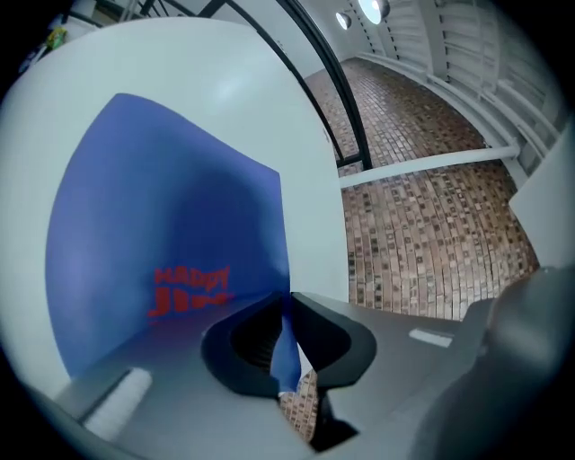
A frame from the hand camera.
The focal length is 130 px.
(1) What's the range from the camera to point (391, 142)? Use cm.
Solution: 105.8 cm
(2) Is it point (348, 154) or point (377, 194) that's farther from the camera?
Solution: Point (348, 154)
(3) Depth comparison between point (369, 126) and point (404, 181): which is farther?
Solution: Point (369, 126)
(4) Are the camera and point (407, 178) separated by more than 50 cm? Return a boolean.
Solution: True
